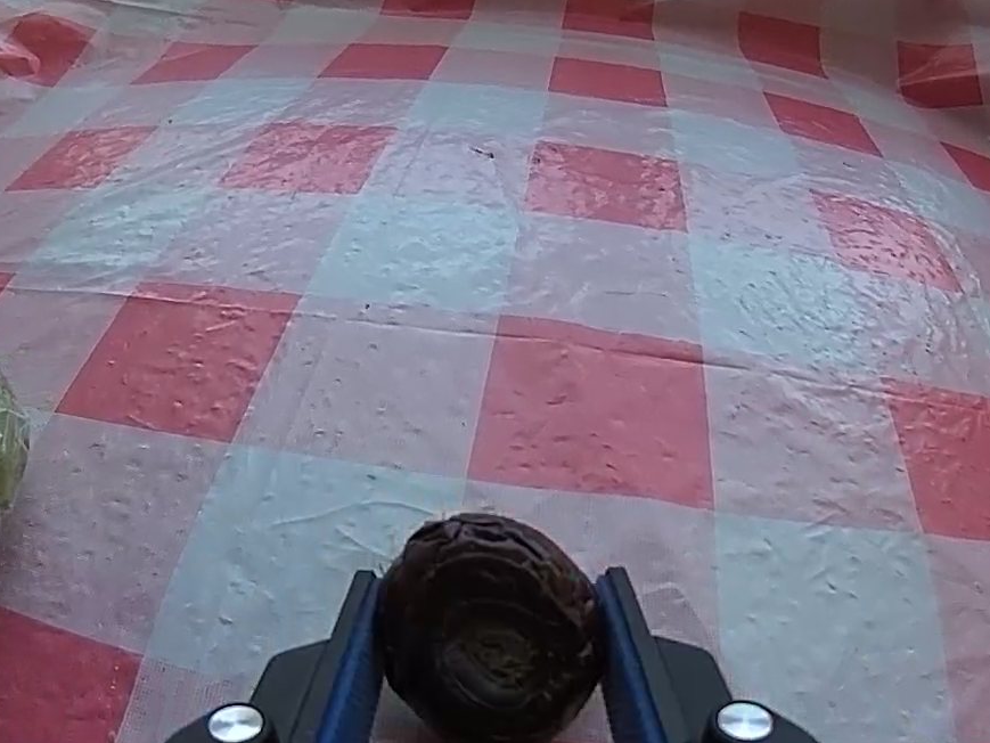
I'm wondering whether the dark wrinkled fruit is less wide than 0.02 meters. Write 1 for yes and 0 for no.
0
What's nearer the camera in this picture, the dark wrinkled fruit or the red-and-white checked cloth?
Of the dark wrinkled fruit and the red-and-white checked cloth, the lower depth value goes to the dark wrinkled fruit.
